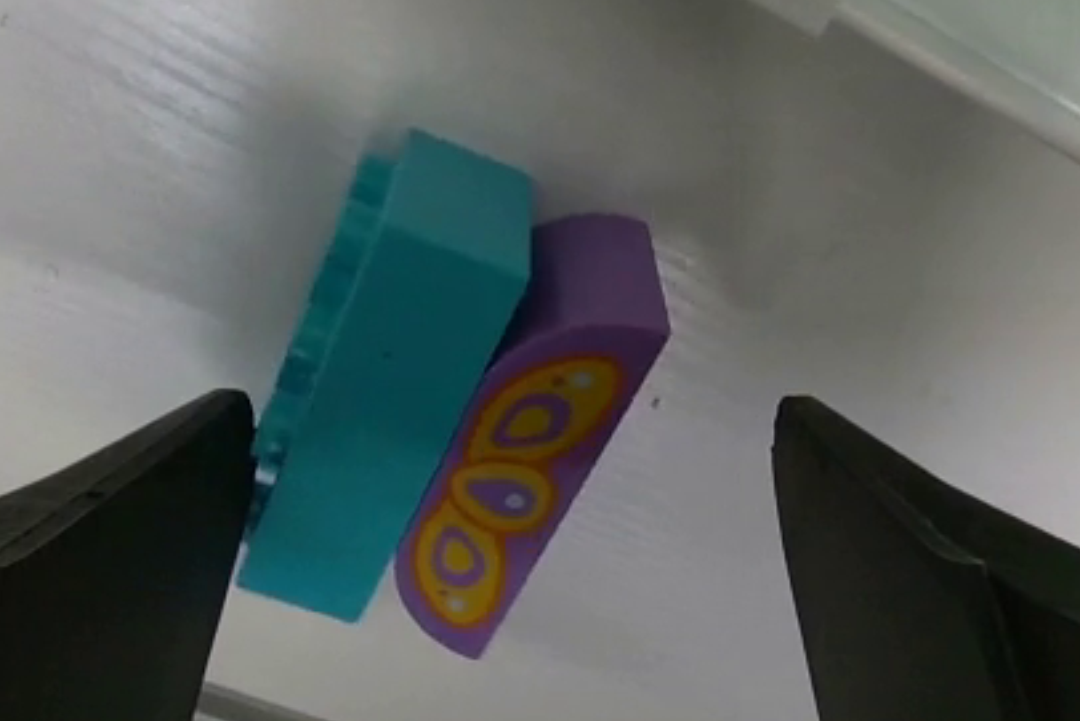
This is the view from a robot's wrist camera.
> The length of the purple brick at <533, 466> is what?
It comes to about 69 millimeters.
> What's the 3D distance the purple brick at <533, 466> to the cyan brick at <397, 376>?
It's about 23 millimeters.
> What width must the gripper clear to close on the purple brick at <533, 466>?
roughly 19 millimeters
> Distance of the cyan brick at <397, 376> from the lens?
I'd say 131 millimeters.
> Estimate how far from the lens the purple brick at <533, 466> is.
About 140 millimeters from the camera.
